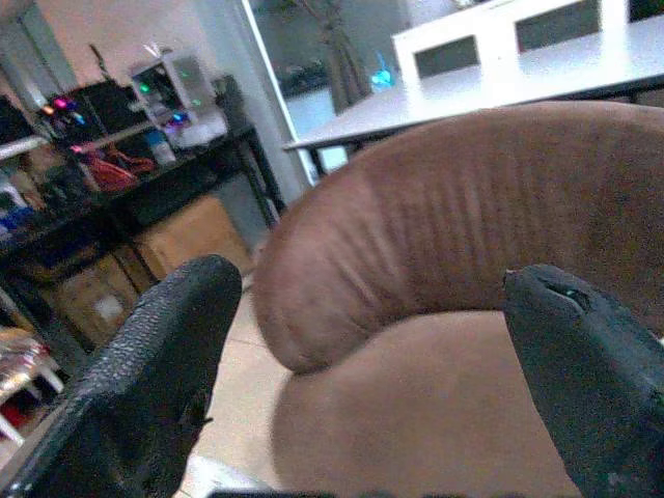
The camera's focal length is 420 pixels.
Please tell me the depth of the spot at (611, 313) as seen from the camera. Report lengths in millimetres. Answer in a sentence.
The spot at (611, 313) sits 69 mm from the camera.
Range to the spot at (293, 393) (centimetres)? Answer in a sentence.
The distance between the lens and the spot at (293, 393) is 84.0 cm.
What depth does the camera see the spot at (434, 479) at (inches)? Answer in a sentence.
Along the camera's viewing axis, the spot at (434, 479) is 22.4 in out.
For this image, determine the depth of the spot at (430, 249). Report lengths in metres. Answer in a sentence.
The spot at (430, 249) is at a depth of 0.861 m.
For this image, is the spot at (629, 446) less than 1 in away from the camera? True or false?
false
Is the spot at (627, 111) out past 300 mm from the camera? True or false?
true
